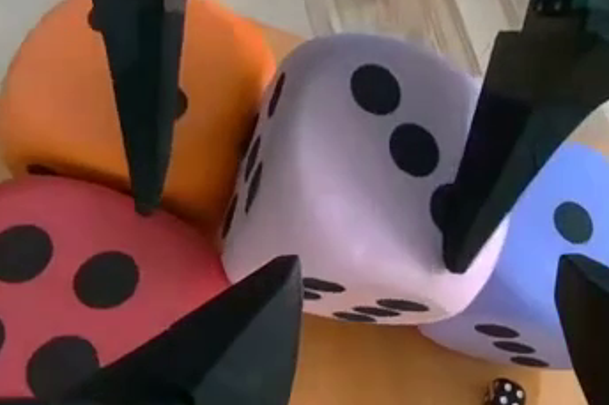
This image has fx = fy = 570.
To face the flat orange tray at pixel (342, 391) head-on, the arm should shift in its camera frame down.
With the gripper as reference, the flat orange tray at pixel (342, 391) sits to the left.
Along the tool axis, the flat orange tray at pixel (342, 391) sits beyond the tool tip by 10.1 cm.
